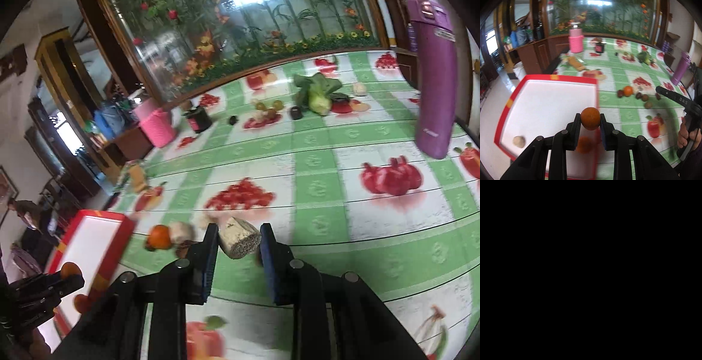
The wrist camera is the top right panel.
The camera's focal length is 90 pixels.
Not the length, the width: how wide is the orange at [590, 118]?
Something like 2.4 centimetres.
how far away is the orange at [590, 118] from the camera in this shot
9.9 centimetres, roughly.
